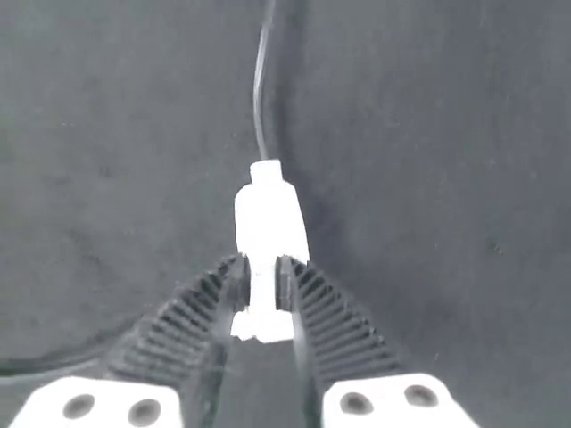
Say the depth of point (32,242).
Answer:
~5.7 inches
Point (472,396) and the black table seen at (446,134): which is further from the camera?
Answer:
point (472,396)
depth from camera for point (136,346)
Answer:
~3.5 inches
